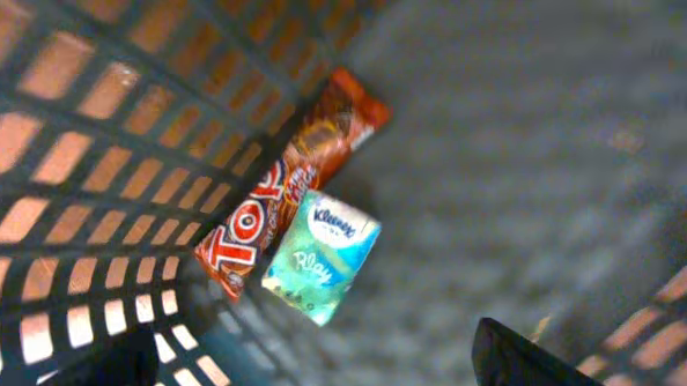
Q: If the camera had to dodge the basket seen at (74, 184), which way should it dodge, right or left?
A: right
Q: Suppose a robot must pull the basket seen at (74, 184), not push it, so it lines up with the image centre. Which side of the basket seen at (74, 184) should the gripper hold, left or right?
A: right
